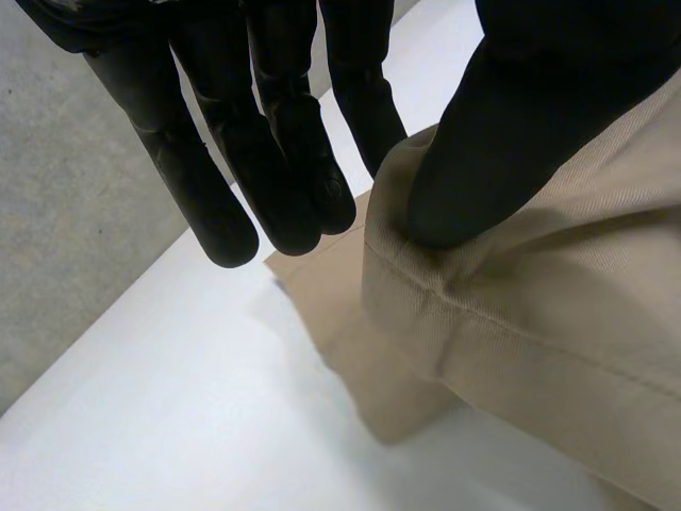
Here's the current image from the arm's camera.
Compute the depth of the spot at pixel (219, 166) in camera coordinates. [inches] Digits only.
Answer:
30.7
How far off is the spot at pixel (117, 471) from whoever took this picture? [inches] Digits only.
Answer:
16.4
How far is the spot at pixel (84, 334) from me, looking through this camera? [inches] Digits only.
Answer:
27.8
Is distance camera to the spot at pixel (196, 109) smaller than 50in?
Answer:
Yes
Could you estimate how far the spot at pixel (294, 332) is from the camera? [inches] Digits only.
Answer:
16.0
